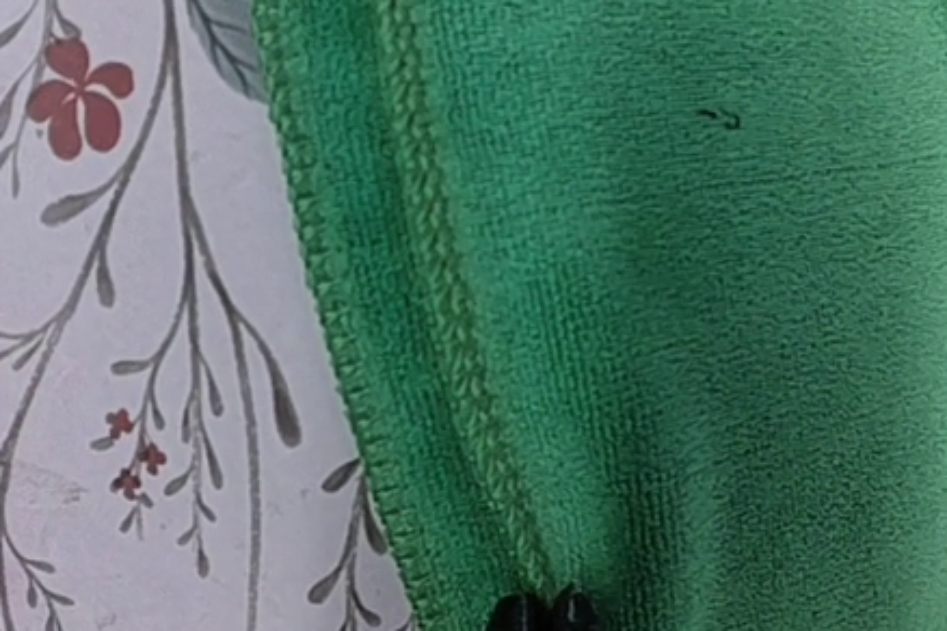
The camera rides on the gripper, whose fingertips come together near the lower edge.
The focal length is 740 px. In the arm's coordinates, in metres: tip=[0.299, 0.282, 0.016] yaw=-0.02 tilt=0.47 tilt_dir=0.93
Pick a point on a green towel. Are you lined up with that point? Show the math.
Green towel: at (675, 46)
Going straight down, the gripper lands at: (533, 606)
Gap right in the picture ≈ 0.021 m
Gap up in the picture ≈ 0.078 m
Picture right, in the arm's axes = (cos(yaw), sin(yaw)) = (cos(-0.02), sin(-0.02)) = (1.000, -0.020)
Picture up, in the arm's axes = (-sin(yaw), cos(yaw)) = (0.020, 1.000)
Move = gap right * picture right + gap up * picture up = 0.021 * (1.000, -0.020) + 0.078 * (0.020, 1.000) = (0.023, 0.078) m
Goal = tip + move = (0.299, 0.282) + (0.023, 0.078) = (0.322, 0.360) m
Distance to move = sqrt(0.023^2 + 0.078^2) = 0.081 m
Lined up (within 0.02 m)? 0.081 >= 0.02, so no
